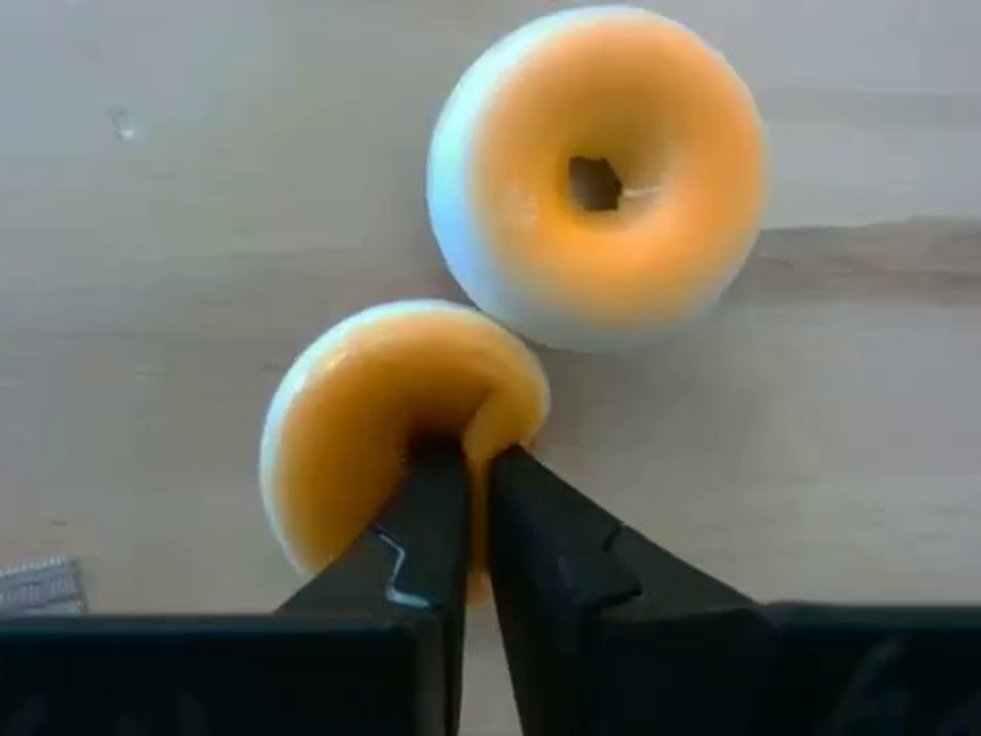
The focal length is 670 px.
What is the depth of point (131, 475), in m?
0.114
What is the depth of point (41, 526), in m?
0.115
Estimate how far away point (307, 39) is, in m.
0.107
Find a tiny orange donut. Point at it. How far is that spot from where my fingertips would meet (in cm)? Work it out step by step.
Where the fingertips would meet: at (487, 478), depth ≈ 10.9 cm
Tiny orange donut: at (366, 409), depth ≈ 9.9 cm
Ahead = object depth - fingertip depth = 9.9 - 10.9 = -1.0 cm
Right of the fingertips ≈ -1.9 cm
Down from the fingertips ≈ -1.2 cm
Straight-line distance = √(ahead² + right² + down²) = √((-1.0)² + (-1.9)² + (-1.2)²) = 2.5 cm
